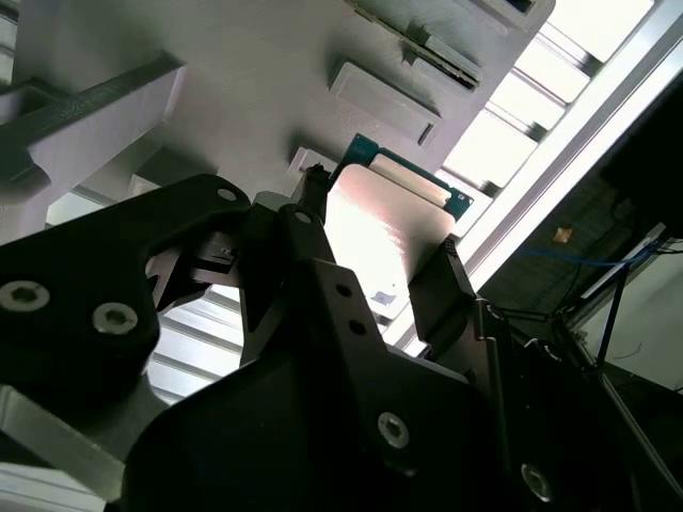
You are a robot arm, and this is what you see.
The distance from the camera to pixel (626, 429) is 4 in.
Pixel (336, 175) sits 6 in from the camera.
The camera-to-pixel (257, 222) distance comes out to 5 in.
